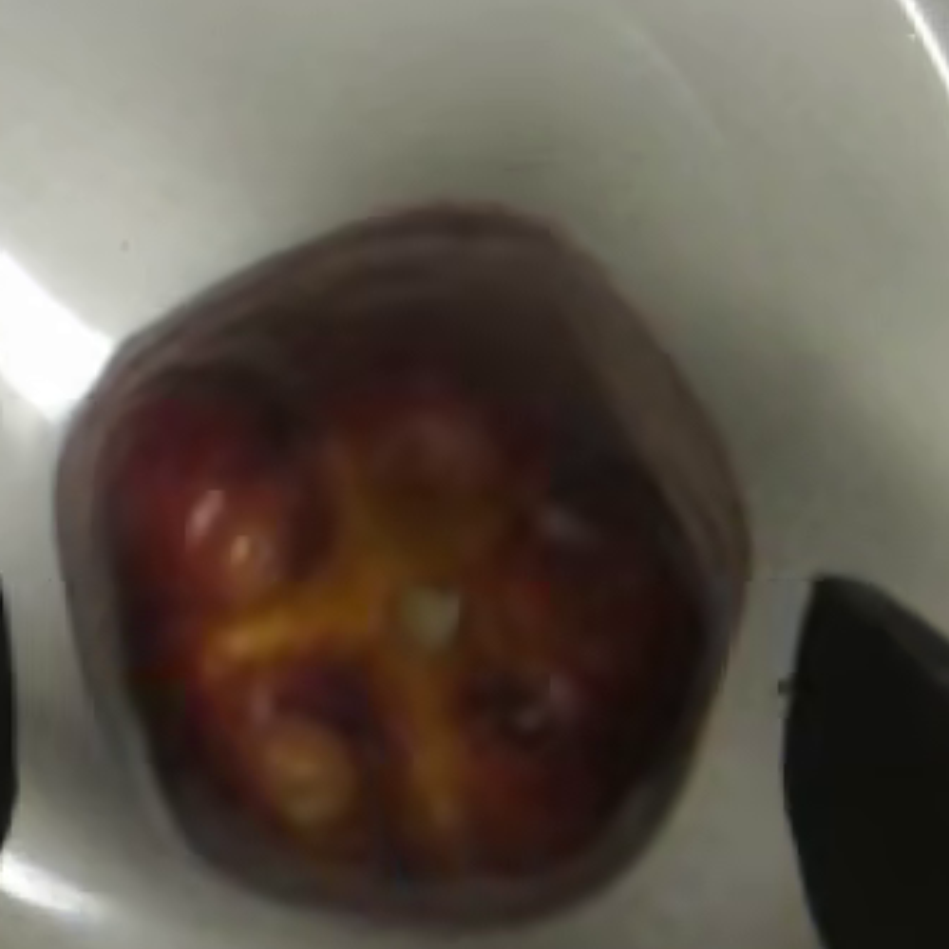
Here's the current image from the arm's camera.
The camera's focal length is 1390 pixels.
To grasp the cream plate at column 939, row 44, the jaws have to slide right.
In the gripper's forward direction, the gap from the tips to the cream plate at column 939, row 44 measures 0.089 metres.
To aim directly at the cream plate at column 939, row 44, the end effector must shift, in its own camera frame, up.
